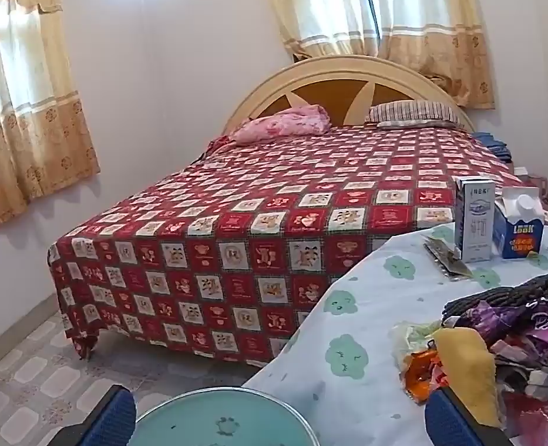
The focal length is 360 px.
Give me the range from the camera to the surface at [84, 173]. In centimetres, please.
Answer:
Around 223.3cm.
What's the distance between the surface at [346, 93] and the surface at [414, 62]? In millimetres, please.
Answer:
Around 571mm.
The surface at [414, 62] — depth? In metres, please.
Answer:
Around 2.324m.
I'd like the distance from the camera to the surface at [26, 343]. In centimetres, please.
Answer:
Around 165.6cm.
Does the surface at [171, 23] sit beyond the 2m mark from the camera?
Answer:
Yes.
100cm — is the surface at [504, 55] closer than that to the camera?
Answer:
No.
